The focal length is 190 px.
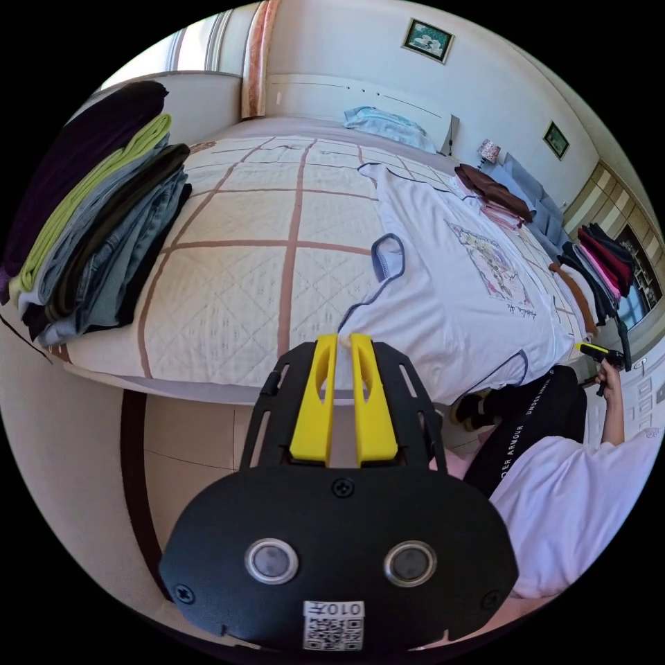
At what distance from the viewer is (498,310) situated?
0.867 feet

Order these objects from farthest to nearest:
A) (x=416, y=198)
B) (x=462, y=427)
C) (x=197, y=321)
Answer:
1. (x=462, y=427)
2. (x=416, y=198)
3. (x=197, y=321)

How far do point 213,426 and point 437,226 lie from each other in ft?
3.07

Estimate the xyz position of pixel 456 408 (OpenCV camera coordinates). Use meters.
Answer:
(0.570, 0.320, 0.772)

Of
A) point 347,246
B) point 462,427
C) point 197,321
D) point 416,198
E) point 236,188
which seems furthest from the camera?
point 462,427

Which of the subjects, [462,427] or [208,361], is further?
[462,427]

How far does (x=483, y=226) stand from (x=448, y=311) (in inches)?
17.87

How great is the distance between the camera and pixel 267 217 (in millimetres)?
253

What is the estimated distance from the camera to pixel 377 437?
0.07 meters

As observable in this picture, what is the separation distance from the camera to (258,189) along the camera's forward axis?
299 mm

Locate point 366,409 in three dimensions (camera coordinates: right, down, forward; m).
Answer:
(0.013, 0.028, 0.076)

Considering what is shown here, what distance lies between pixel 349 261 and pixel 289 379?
0.631 feet

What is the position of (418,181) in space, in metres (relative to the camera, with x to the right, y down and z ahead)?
(0.266, -0.504, 0.465)

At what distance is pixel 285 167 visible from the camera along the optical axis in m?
0.36

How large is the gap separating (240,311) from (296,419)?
160 millimetres

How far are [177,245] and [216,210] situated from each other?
0.10 m

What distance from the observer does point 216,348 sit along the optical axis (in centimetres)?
18.5

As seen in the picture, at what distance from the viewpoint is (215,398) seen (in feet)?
0.74

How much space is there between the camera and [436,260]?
0.901ft

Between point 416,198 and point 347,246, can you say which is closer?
point 347,246

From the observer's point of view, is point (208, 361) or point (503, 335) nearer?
point (208, 361)

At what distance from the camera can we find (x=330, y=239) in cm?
24.8

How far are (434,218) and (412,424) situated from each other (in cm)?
45.1
